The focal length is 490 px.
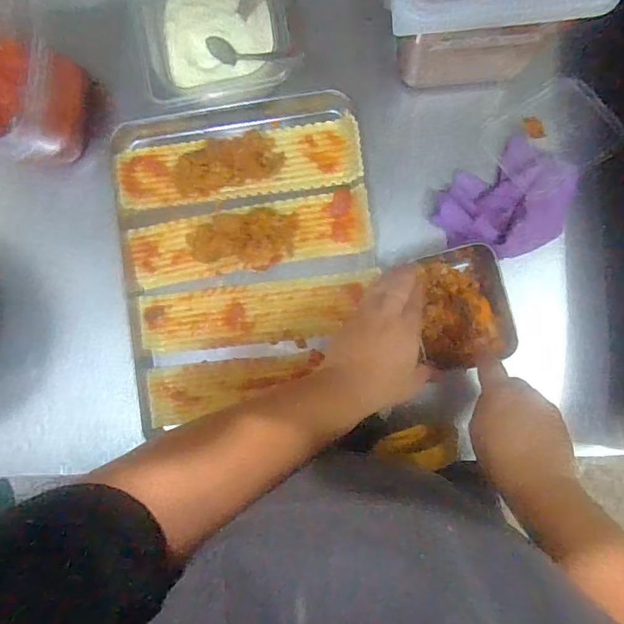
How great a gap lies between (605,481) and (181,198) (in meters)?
1.274

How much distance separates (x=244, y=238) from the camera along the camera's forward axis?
0.592m

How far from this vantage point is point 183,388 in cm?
60.7

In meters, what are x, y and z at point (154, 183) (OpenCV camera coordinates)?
(-0.202, -0.166, 0.624)

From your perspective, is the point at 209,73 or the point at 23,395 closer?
the point at 209,73

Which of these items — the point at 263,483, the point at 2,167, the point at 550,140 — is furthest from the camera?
the point at 2,167

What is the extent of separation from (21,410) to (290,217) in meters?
0.434

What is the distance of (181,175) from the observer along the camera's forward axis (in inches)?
24.18

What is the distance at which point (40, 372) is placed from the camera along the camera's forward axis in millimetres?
646

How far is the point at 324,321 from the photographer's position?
602 mm

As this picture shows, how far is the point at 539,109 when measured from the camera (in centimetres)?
56.3

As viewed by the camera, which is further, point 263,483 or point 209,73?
point 209,73

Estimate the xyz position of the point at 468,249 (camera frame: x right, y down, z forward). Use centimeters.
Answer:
(18.1, -7.3, 56.7)

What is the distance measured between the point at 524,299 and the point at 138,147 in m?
0.511

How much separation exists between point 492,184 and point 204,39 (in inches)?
14.90

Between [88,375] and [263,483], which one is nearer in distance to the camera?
[263,483]

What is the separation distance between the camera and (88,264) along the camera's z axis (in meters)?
0.640

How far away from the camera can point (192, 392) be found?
23.90 inches

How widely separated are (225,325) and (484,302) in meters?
0.311

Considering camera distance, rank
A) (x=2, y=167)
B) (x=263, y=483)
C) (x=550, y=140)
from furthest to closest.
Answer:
(x=2, y=167) → (x=550, y=140) → (x=263, y=483)

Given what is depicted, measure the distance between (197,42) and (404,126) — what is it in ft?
0.896

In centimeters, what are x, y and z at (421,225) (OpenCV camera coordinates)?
(13.2, -10.4, 58.7)

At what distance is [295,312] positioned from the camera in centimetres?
60.2
